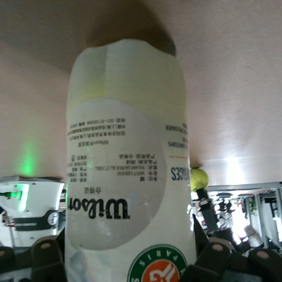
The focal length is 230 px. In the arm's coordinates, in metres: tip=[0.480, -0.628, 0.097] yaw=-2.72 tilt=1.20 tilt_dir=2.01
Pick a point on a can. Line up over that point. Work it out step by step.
Can: at (127, 164)
Spot straight below the gripper: (130, 96)
Error right in the image ≈ 0.003 m
Error up in the image ≈ 0.074 m, ignoring height (the point only appears below the landing spot because of the viewpoint)
Image right, in the arm's axes = (cos(yaw), sin(yaw)) = (cos(-2.72), sin(-2.72)) = (-0.912, -0.409)
Image up, in the arm's axes = (-sin(yaw), cos(yaw)) = (0.409, -0.912)
Move = error right * image right + error up * image up = 0.003 * (-0.912, -0.409) + 0.074 * (0.409, -0.912) = (0.028, -0.069) m
Goal = tip + move = (0.480, -0.628) + (0.028, -0.069) = (0.508, -0.697) m
Length of the move = sqrt(0.028^2 + (-0.069)^2) = 0.074 m
Lined up to begin with (within 0.02 m)? 0.074 >= 0.02, so no
